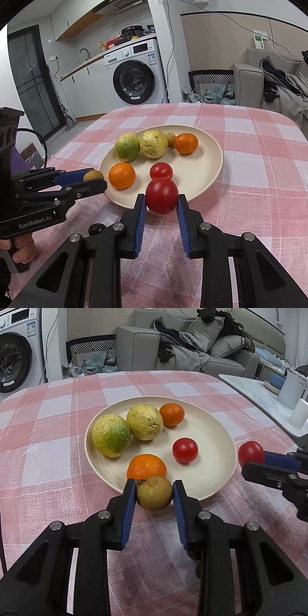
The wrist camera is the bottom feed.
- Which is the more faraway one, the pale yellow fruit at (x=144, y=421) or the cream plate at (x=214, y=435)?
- That would be the cream plate.
